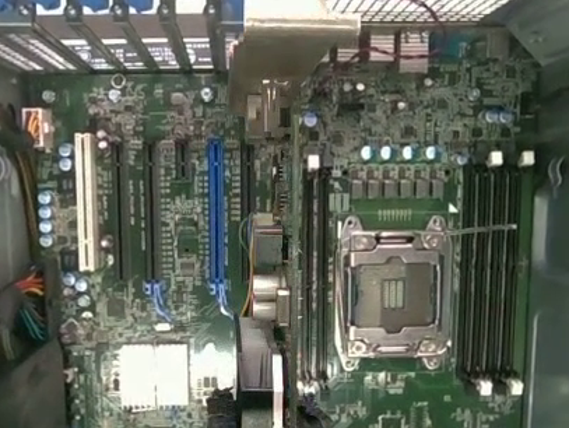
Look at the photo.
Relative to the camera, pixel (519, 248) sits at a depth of 0.373 meters.
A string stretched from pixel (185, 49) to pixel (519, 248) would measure 0.247 meters.
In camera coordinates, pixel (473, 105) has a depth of 0.367 meters.
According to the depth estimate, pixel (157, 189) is 0.349 meters from the camera.
